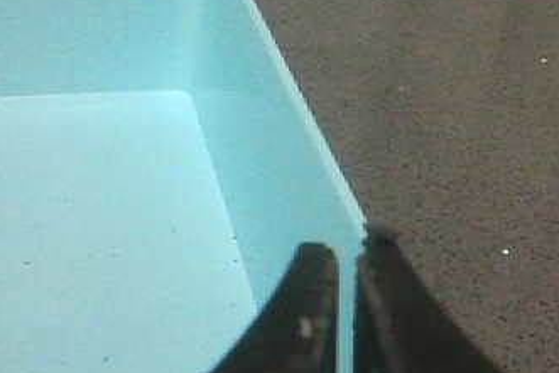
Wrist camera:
**What forward distance along the tool axis separates the fingertips from the blue box at column 279, row 71 (mm)? Number only.**
199

**How far do the fingertips need to slide left or right to match up with the blue box at column 279, row 71 (mm)? Number only. Count right as positive.**
-22

